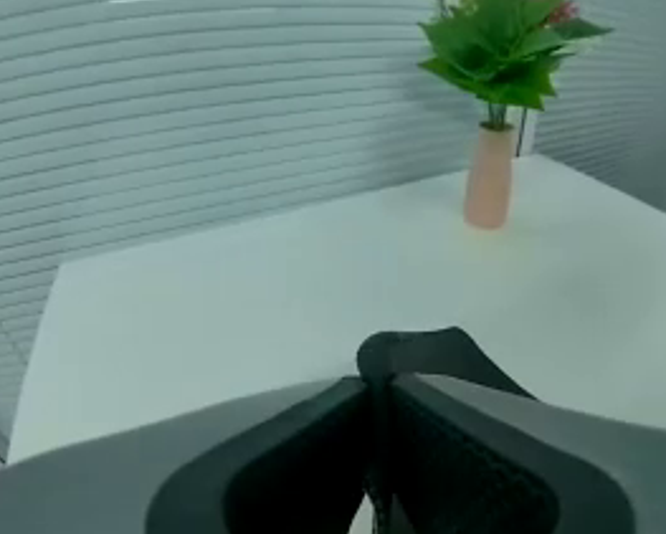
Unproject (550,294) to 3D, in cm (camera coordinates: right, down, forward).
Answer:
(22.6, 3.7, 36.8)

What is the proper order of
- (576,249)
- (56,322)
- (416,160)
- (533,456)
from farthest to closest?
(416,160)
(576,249)
(56,322)
(533,456)

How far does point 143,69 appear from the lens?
39.1cm

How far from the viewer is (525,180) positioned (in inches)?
22.38

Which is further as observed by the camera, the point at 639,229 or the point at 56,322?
the point at 639,229

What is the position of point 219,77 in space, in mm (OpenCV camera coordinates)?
(-146, -226, 425)

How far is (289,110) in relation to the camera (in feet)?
1.568

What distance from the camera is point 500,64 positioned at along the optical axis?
11.00 inches

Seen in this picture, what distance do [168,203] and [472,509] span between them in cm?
49.8

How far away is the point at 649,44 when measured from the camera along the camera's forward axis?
64.6 cm

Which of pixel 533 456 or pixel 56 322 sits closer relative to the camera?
pixel 533 456

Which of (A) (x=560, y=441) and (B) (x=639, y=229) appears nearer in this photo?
(A) (x=560, y=441)

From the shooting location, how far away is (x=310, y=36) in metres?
0.430

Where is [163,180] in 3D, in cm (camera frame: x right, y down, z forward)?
(-22.1, -10.4, 47.3)

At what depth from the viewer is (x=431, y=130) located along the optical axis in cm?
57.0

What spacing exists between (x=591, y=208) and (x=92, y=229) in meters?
0.703

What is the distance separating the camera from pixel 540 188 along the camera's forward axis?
54.4 cm

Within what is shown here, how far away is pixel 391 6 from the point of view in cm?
43.8

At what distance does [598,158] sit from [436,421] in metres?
0.993

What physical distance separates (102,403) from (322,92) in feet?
1.412

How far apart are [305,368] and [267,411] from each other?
9.32 inches

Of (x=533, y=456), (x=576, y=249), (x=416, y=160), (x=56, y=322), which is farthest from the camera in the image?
(x=416, y=160)

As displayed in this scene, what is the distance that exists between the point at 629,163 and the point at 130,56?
119.4cm
